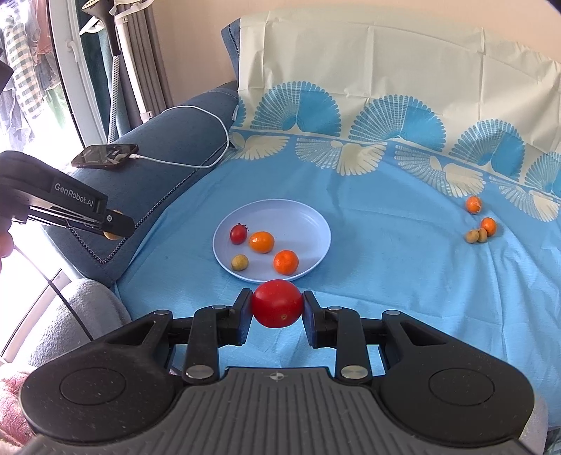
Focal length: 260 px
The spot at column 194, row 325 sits 8.2cm from the camera.
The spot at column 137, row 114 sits 83.3cm from the camera.
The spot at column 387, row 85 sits 55.9cm from the camera.
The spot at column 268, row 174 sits 60.5cm from the camera.
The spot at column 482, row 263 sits 36.0cm from the camera.
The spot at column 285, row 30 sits 56.1cm from the camera.
